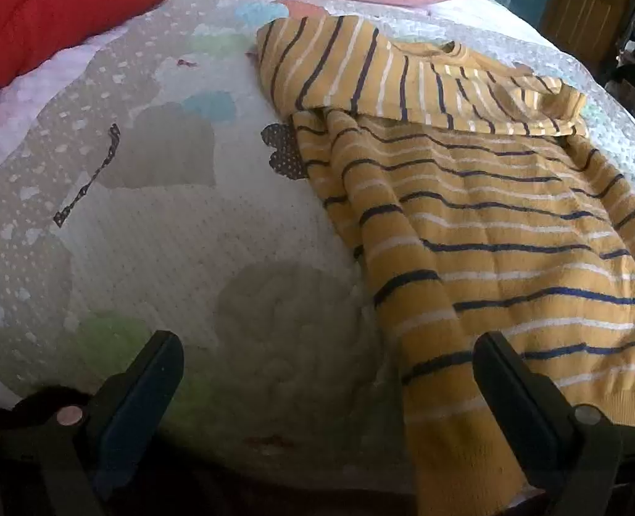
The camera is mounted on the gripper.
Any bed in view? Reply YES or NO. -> YES
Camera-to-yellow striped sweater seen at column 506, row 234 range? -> About 8.7 inches
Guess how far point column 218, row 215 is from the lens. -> About 8.5 inches
